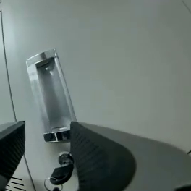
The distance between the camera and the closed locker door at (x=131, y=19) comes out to 0.126m.
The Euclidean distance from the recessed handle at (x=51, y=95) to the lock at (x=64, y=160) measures 0.088m.
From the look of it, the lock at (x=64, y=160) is 0.137m from the camera.
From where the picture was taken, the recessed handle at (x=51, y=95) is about 0.129m away.
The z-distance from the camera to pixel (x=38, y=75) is 0.127m.
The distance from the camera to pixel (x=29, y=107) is 0.129m.
